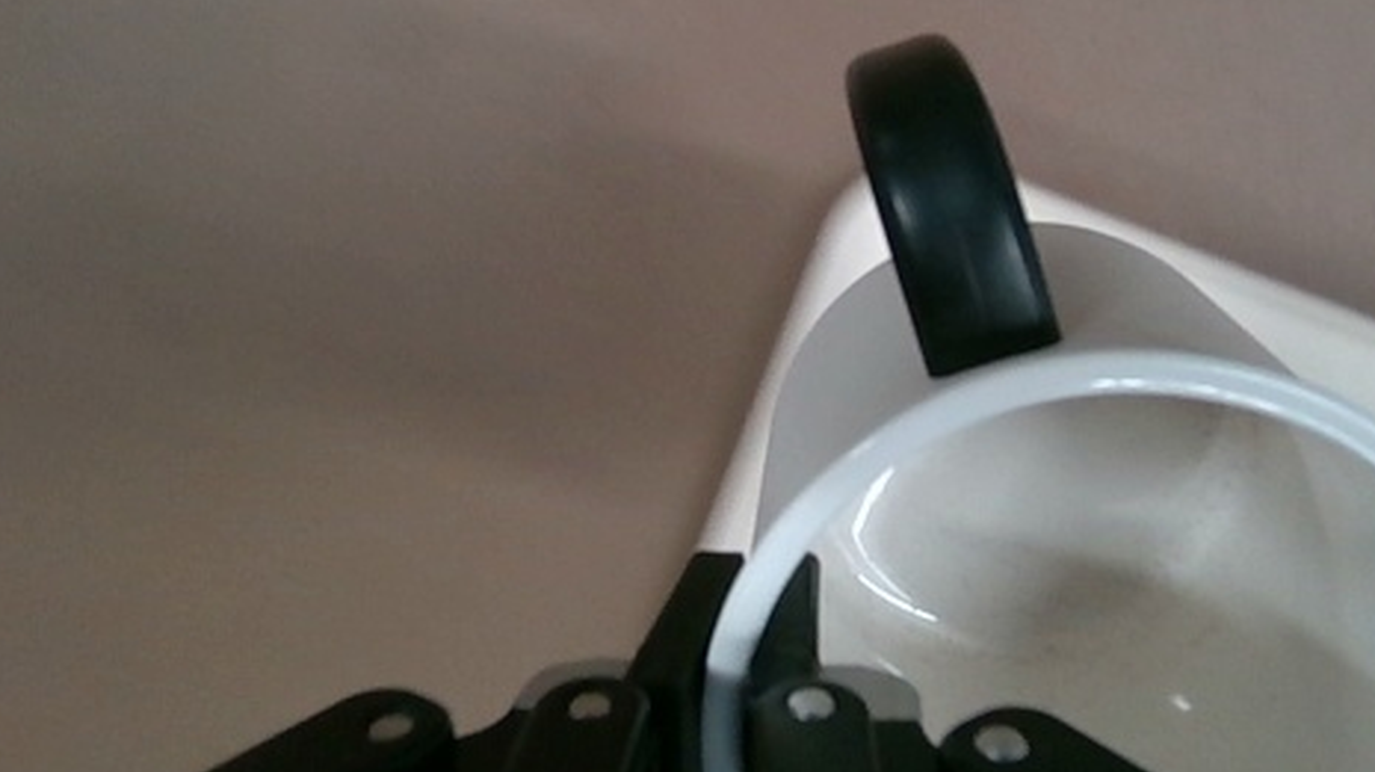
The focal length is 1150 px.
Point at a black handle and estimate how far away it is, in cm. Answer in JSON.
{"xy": [938, 170], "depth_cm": 12.2}
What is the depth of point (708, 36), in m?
0.337
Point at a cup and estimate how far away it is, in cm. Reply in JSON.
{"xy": [1071, 501], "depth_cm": 19.7}
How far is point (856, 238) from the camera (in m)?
0.336
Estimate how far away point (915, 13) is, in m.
0.335
